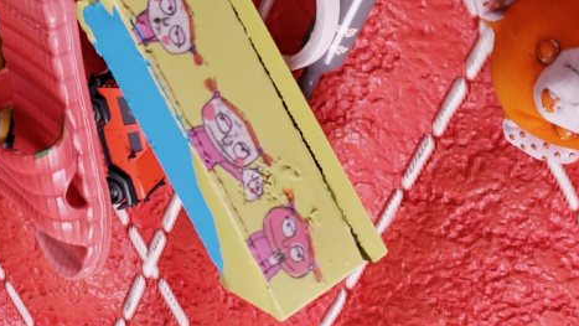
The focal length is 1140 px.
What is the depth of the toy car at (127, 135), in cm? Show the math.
Edges: (106, 71), (132, 207)
Real span ≈ 9.4 cm
Span in the image = √((132 − 106)² + (207 − 71)²) = 138 px
Distance from the camera = focal length × real span / span in the image = 1140 × 9.4 / 138 = 77.7 cm
